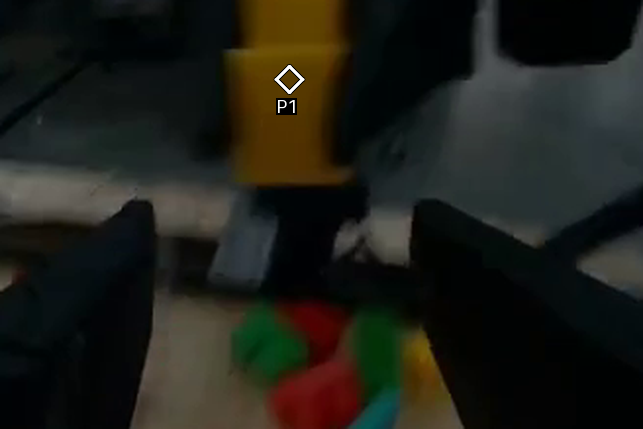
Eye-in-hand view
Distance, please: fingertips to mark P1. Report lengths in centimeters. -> 6.6 centimeters
